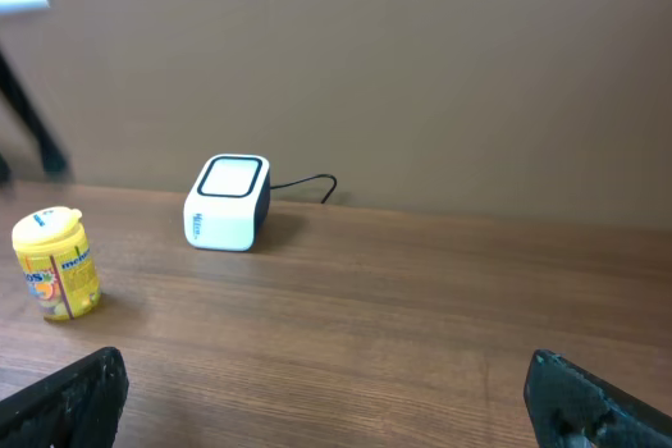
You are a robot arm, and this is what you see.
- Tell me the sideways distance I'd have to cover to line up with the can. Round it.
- 24 cm to the left
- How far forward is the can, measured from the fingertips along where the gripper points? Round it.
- 25 cm
